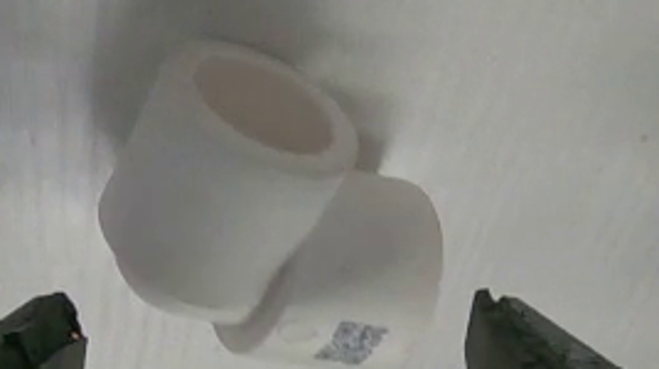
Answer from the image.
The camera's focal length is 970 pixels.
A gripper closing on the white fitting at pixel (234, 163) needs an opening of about 3 centimeters.
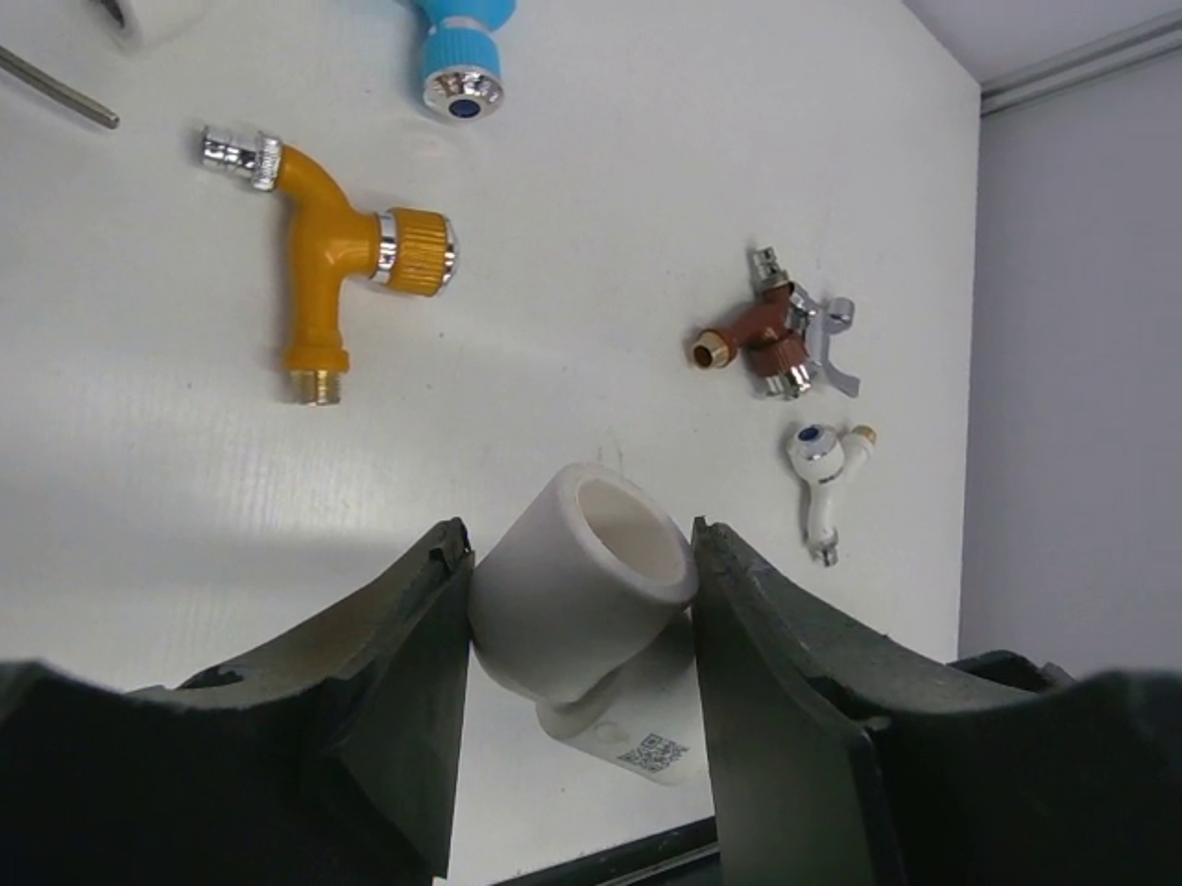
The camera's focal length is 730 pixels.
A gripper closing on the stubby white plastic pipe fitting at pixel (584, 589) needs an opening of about 4 centimeters.
